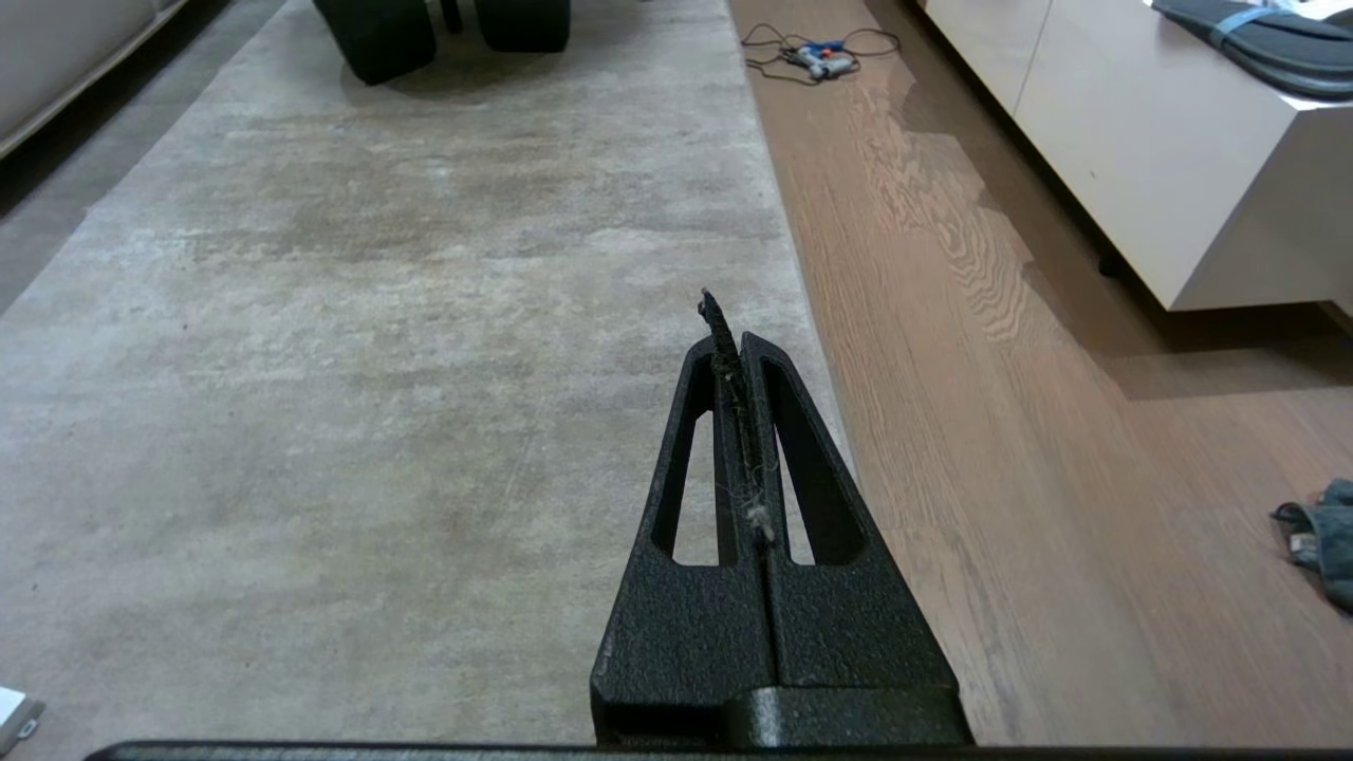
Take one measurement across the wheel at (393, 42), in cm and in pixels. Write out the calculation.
Real size ≈ 24.3 cm
Edge pixels: (337, 42), (434, 42)
Size in the image = 434 − 337 = 97 px
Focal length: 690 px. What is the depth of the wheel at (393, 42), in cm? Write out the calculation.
Depth = focal length × real size ÷ size in the image = 690 × 24.3 ÷ 97 = 172.9 cm
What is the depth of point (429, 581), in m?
0.837
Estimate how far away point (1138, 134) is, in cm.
97.4
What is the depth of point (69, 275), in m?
1.268
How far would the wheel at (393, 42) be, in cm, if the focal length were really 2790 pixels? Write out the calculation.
Depth = focal length × real size ÷ size in the image = 2790 × 24.3 ÷ 97 = 698.9 cm
